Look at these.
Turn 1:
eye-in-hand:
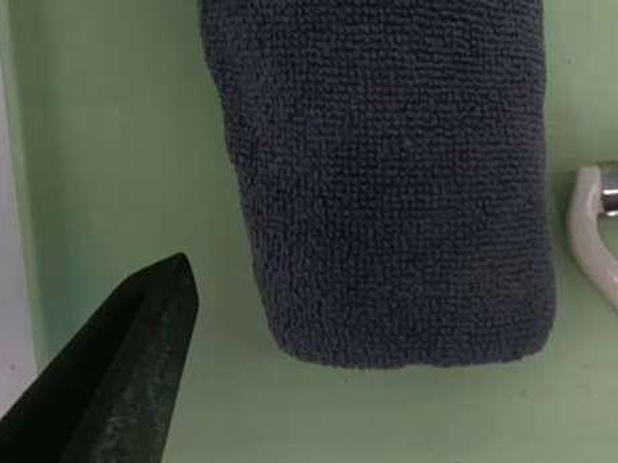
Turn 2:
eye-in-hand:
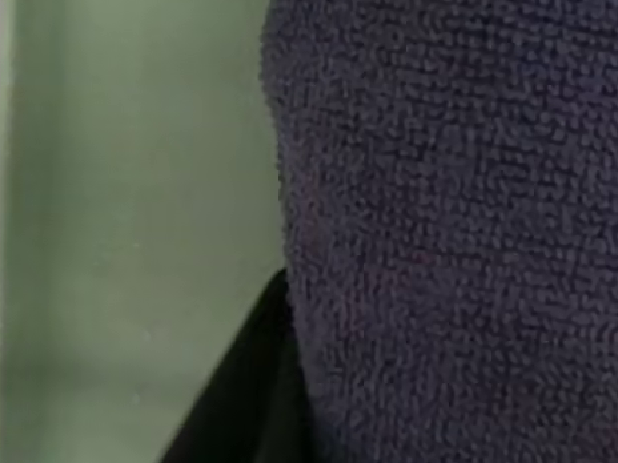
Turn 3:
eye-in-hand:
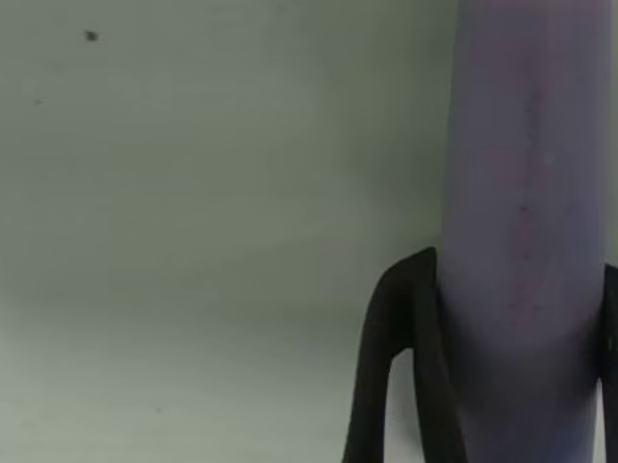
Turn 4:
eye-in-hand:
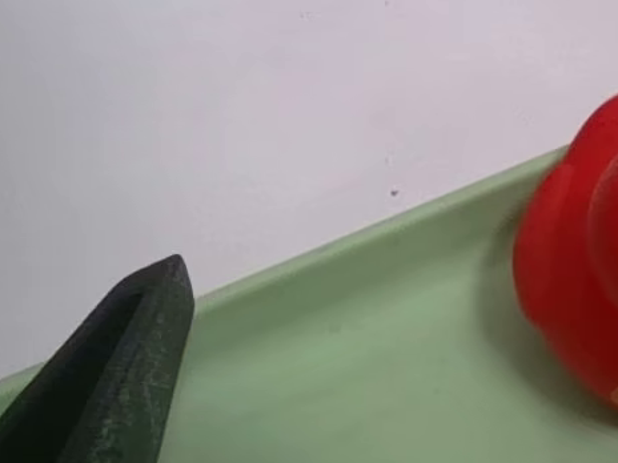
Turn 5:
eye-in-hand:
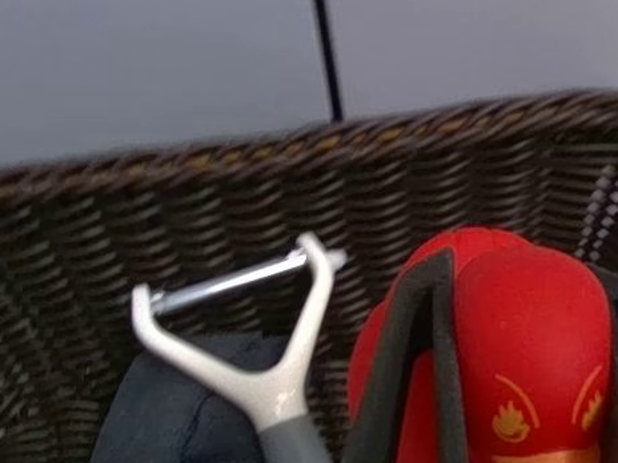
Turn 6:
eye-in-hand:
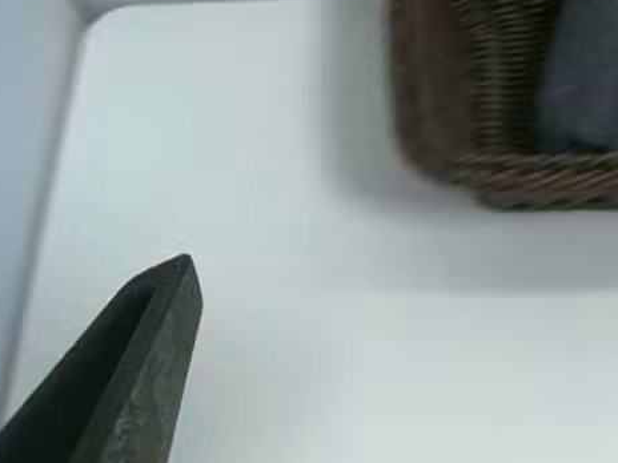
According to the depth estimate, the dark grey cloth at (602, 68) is 430 millimetres from the camera.
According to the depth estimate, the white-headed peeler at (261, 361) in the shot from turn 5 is 293 millimetres from the camera.
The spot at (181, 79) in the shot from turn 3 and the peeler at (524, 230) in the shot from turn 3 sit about 53 millimetres from each other.
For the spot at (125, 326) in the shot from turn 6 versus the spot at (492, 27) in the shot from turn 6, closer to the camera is the spot at (125, 326) in the shot from turn 6.
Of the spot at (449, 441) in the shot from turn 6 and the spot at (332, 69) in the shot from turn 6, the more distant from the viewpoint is the spot at (332, 69) in the shot from turn 6.
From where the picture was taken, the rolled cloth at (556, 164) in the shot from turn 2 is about 86 millimetres away.
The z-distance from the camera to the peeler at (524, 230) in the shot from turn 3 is 124 millimetres.
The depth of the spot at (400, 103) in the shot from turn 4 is 179 millimetres.
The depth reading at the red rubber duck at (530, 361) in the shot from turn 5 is 92 millimetres.
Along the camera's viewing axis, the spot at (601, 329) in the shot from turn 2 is 88 millimetres out.
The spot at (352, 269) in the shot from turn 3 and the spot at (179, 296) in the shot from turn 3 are 28 millimetres apart.
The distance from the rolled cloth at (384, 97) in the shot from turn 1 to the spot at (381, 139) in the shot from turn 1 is 7 millimetres.
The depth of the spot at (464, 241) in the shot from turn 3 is 130 millimetres.
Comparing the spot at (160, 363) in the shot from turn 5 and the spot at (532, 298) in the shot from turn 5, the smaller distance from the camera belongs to the spot at (532, 298) in the shot from turn 5.
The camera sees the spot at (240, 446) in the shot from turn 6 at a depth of 454 millimetres.
